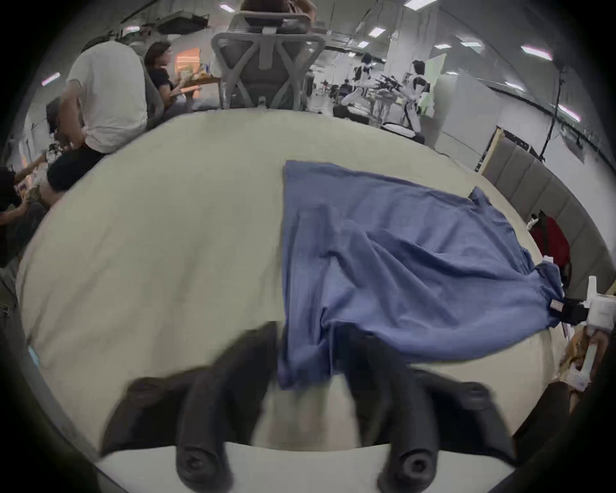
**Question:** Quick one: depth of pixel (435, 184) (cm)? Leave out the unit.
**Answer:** 39.5

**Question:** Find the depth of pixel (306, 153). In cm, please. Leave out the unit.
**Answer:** 36.5

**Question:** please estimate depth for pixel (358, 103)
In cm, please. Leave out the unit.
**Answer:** 275.8

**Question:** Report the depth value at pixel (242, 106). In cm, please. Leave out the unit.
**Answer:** 77.3

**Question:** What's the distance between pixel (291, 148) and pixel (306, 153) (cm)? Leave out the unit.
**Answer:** 4.3

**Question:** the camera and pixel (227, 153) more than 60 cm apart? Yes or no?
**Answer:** no

